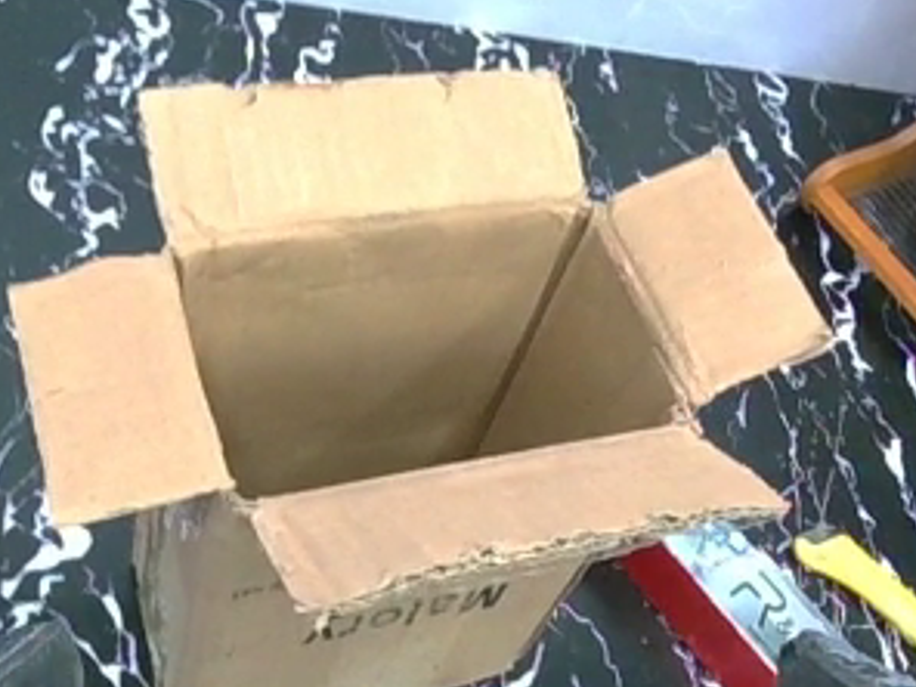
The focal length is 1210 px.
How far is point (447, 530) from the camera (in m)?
0.34
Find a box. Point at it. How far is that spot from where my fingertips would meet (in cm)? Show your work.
Where the fingertips would meet: pixel (419, 648), depth ≈ 14.9 cm
Box: pixel (400, 385), depth ≈ 51.1 cm
Forward = object depth − fingertip depth = 51.1 − 14.9 = 36.2 cm
Right of the fingertips ≈ -1.2 cm
Down from the fingertips ≈ -6.4 cm
Total distance = √(forward² + right² + down²) = √(36.2² + (-1.2)² + (-6.4)²) = 36.8 cm
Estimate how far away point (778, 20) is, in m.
0.87
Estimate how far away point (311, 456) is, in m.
0.54
